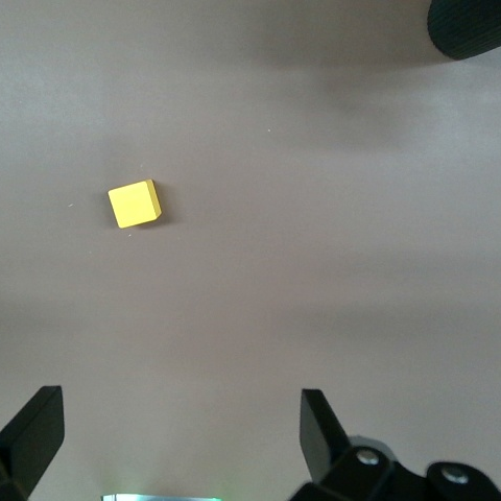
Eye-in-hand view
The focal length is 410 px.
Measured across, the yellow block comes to 5 cm.
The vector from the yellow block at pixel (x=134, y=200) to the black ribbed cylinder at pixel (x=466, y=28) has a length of 41 cm.
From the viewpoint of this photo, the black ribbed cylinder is 42 cm away.
